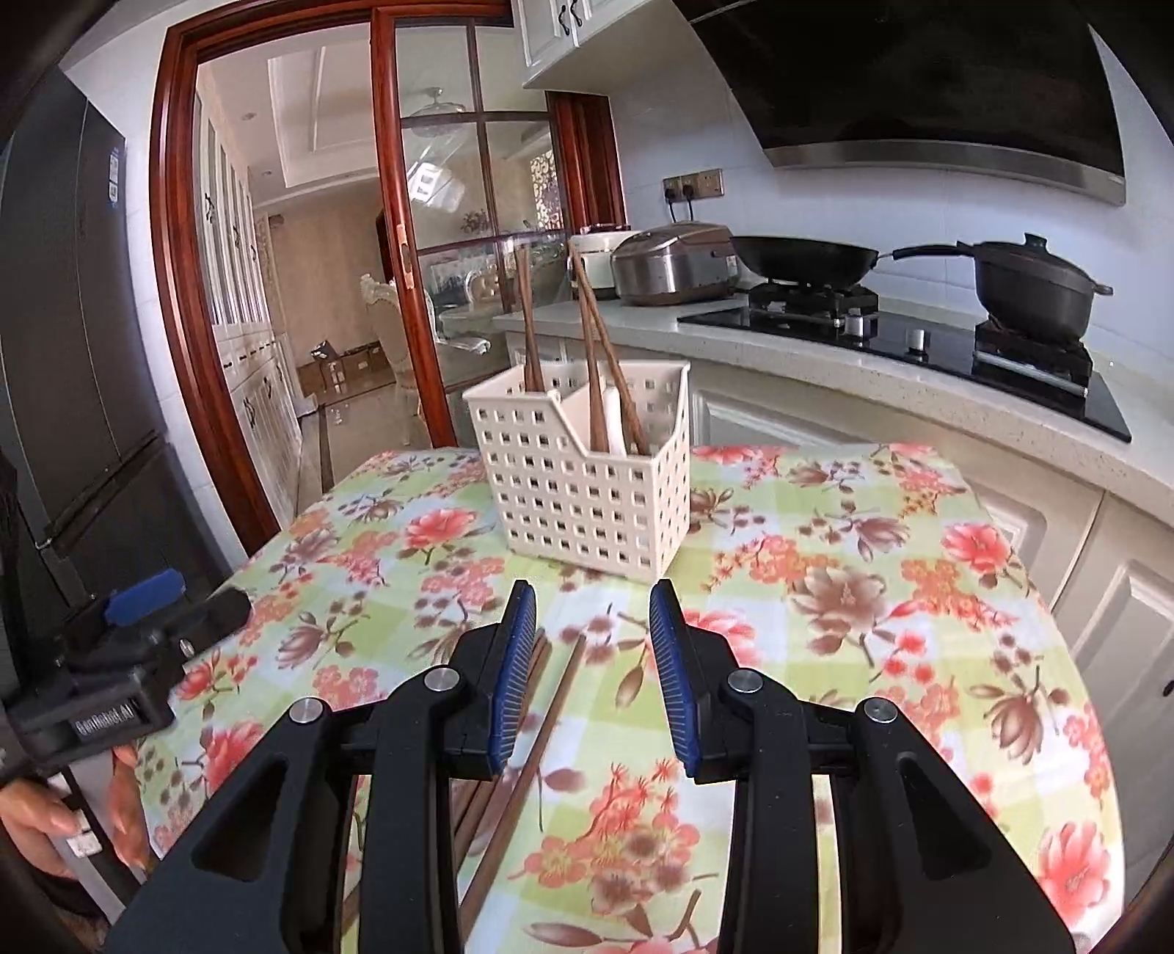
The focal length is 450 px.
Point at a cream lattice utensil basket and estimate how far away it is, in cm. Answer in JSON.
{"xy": [587, 477], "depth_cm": 30.8}
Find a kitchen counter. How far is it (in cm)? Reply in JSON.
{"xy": [807, 345], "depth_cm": 57.5}
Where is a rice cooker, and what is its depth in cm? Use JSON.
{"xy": [675, 264], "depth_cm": 99.2}
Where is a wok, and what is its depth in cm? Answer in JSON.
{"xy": [803, 257], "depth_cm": 65.8}
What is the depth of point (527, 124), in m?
1.29
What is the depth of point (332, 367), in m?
4.86
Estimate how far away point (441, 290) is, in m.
1.39
